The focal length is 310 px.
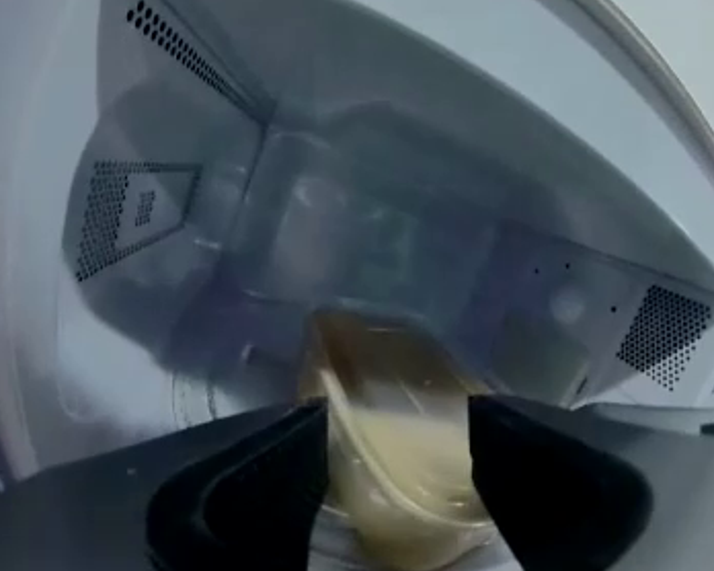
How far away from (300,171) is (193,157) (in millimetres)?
117

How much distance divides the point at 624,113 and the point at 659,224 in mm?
50

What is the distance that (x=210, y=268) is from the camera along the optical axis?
0.278 metres

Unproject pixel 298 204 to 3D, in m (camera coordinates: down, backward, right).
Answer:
(-0.080, -0.302, -0.059)

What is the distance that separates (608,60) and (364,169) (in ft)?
0.851

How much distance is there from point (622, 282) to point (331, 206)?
26.6 cm

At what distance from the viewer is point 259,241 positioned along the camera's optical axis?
0.305 m

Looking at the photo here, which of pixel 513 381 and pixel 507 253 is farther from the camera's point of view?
pixel 507 253

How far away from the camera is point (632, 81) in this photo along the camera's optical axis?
4.8 cm

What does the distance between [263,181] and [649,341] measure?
1.127 ft

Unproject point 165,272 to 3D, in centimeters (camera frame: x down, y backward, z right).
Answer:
(-0.7, -21.1, -14.0)

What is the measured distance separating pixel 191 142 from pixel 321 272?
0.179 metres

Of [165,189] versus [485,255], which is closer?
[165,189]

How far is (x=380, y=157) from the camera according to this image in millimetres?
280

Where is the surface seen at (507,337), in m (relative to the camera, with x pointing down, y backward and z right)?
(0.053, -0.279, 0.144)

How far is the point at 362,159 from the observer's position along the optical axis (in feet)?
0.938

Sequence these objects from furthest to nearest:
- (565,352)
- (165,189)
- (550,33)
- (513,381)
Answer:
1. (513,381)
2. (565,352)
3. (165,189)
4. (550,33)

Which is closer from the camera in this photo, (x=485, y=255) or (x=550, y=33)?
(x=550, y=33)

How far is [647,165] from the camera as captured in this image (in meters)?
0.057

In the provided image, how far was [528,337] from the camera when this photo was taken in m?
0.254

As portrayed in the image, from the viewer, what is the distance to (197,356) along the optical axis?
0.203 m

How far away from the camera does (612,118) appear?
5.1 cm

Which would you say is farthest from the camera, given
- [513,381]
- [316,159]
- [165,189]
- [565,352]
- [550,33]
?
[316,159]
